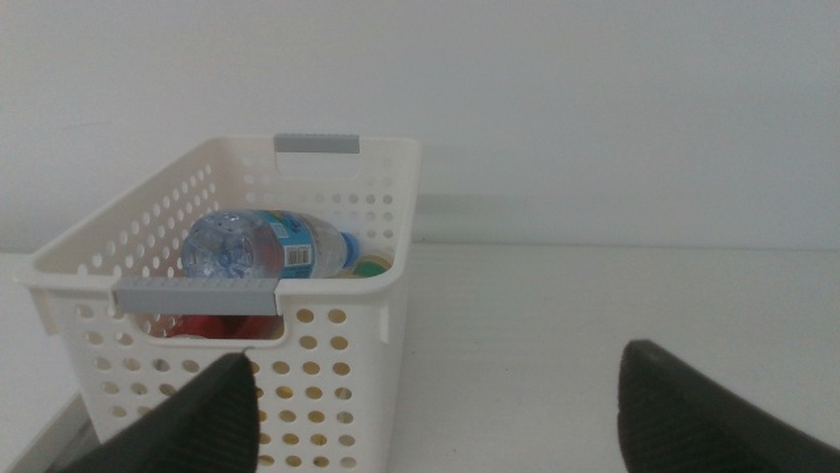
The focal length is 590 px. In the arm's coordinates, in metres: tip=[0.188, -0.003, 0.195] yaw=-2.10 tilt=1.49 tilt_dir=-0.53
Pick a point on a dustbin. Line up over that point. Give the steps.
Dustbin: at (335, 331)
Spot straight below the gripper: below the picture
Error right in the picture ≈ -0.039 m
Error up in the picture ≈ 0.129 m
Picture right, in the arm's axes = (cos(yaw), sin(yaw)) = (cos(-2.10), sin(-2.10)) = (-0.505, -0.863)
Picture up, in the arm's axes = (-sin(yaw), cos(yaw)) = (0.863, -0.505)
Move = error right × picture right + error up × picture up = -0.039 × (-0.505, -0.863) + 0.129 × (0.863, -0.505) = (0.131, -0.031) m
Goal = tip + move = (0.188, -0.003) + (0.131, -0.031) = (0.319, -0.034) m
Distance to move = √(0.131² + (-0.031)²) = 0.135 m
Lined up before moving (within 0.02 m)? 0.135 ≥ 0.02, so no
